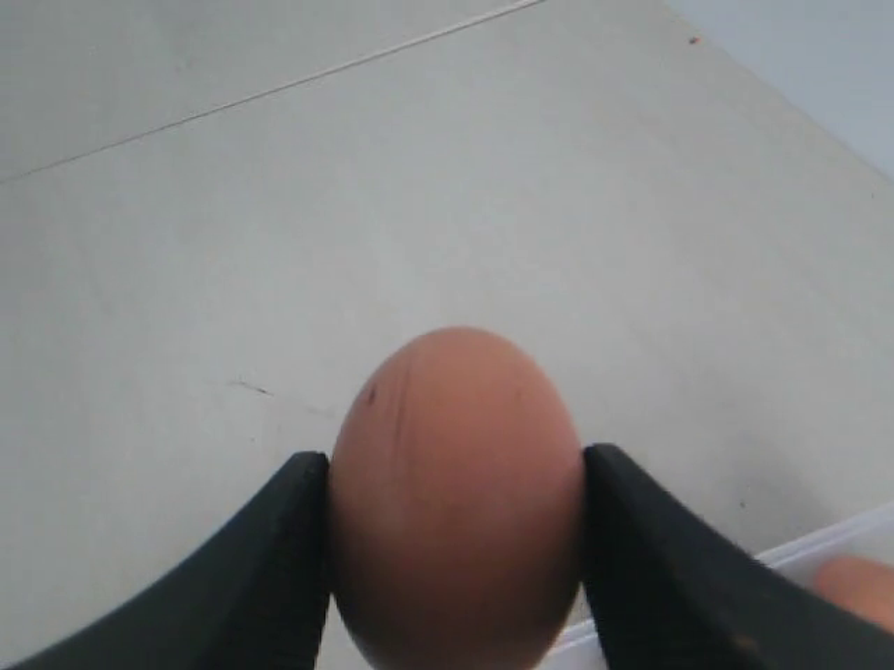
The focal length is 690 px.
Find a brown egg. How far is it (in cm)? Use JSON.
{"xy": [457, 471], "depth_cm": 9.6}
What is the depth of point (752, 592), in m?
0.073
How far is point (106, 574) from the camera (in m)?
0.339
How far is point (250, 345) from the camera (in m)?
0.414
